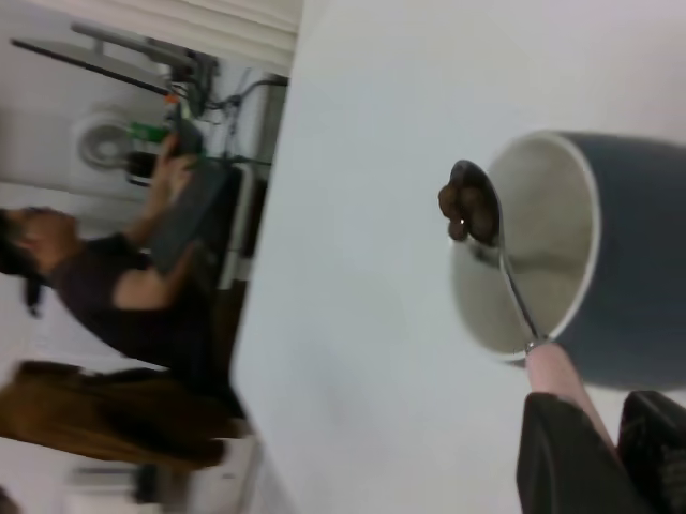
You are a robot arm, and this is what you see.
- Is a seated person visible? True or false?
- True
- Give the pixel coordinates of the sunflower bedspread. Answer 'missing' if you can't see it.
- missing
- Point to a grey cup. Answer 'missing' if you can't see it.
- [616, 252]
- Estimate, in the real 3D scene, the distance from pixel [614, 295] to pixel [180, 361].
- 62 inches
- In terms of depth, which comes first from the camera: pixel [285, 360] or pixel [492, 297]?
- Pixel [492, 297]
